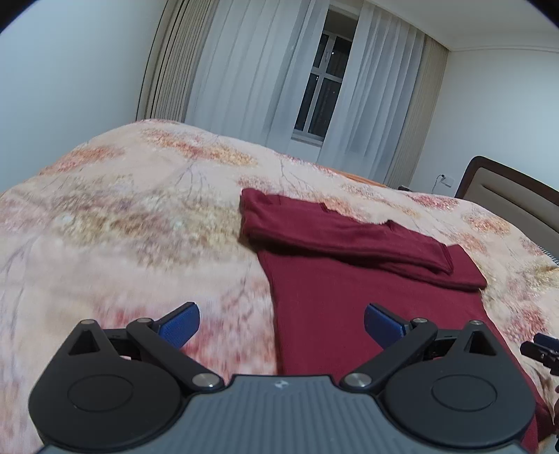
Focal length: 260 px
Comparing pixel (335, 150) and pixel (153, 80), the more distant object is pixel (335, 150).
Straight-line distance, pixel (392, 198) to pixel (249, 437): eight hundred eighty-six millimetres.
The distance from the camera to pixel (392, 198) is eight hundred nineteen millimetres.
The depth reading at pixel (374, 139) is two thousand six hundred sixty-three millimetres.
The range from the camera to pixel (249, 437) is forty-one millimetres.
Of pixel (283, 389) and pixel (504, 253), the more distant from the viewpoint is pixel (504, 253).
